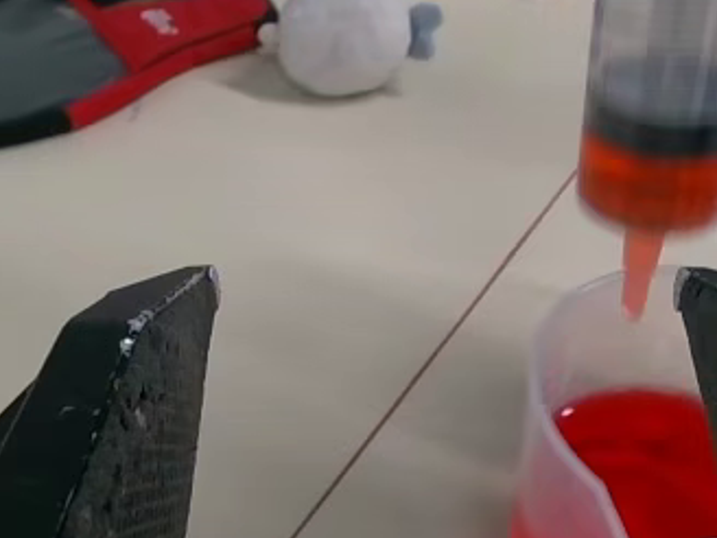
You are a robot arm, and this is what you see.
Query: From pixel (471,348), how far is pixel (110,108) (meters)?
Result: The real-world distance between pixel (471,348) and pixel (110,108) is approximately 0.276 meters.
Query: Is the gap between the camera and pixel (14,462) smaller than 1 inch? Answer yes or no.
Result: No
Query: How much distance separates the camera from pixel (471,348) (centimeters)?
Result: Measured from the camera, pixel (471,348) is 36.8 centimeters away.
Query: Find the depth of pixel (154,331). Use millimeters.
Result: The estimated depth of pixel (154,331) from the camera is 79 millimeters.
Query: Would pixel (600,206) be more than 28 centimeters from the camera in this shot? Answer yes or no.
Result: No
